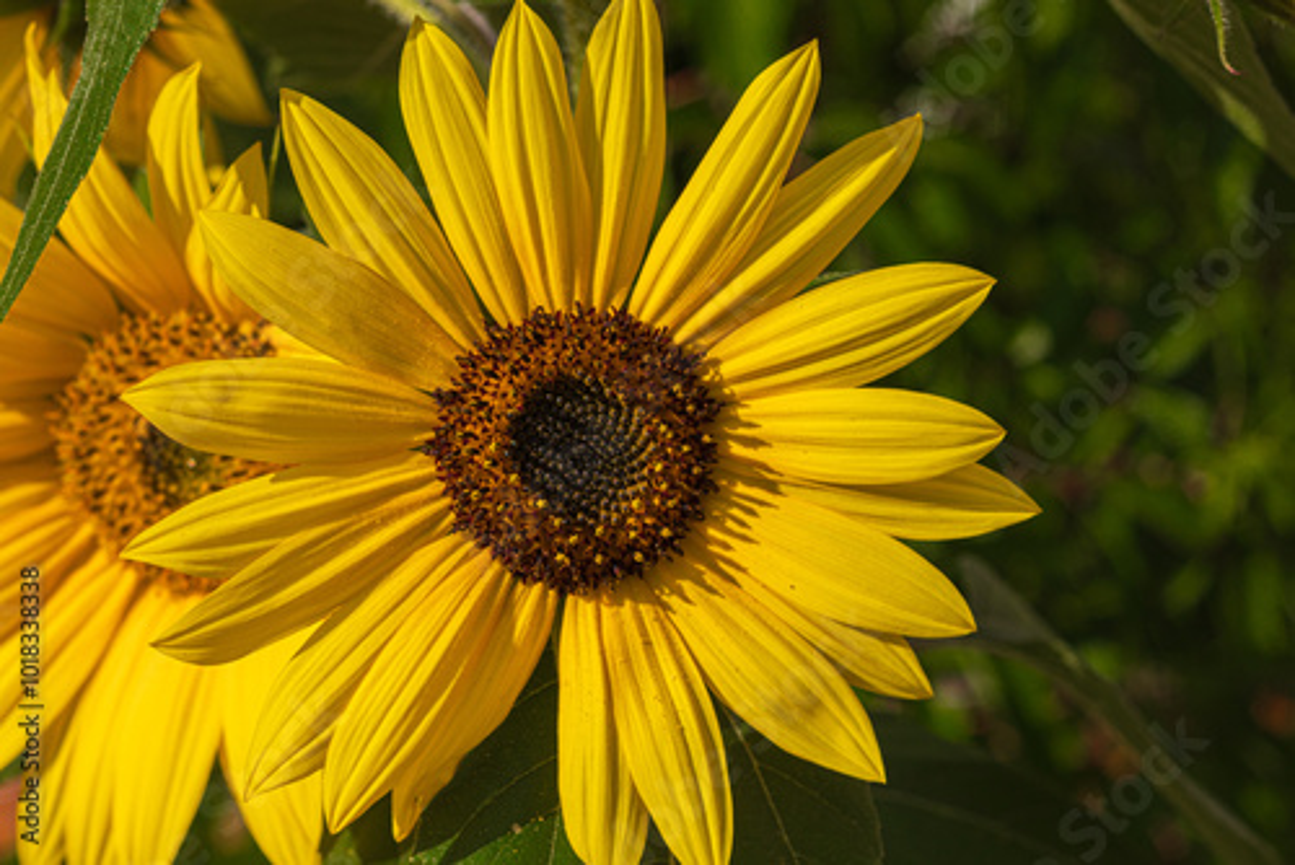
What distance is there between the yellow petal near <273, 514> and the sunflower petal near <283, 410>? Answer in centimeters. 1.5 centimeters
Tell me if point <130, 239> is nearer to the camera than 40 centimeters. Yes
Guess how far the flower disk florets near <576, 446> is from the lens. Answer in centimeters. 32.5 centimeters
Checking: how far is the yellow petal near <273, 514> from my camera right now? Answer in centimeters. 29.2 centimeters
How far back from the lens is the sunflower petal near <283, 410>? Answer in centimeters. 29.0 centimeters
What's the camera depth reading for point <845, 635>? Answer in centimeters. 29.3 centimeters
Camera-to-point <281, 503> range? Answer in centimeters. 29.3 centimeters
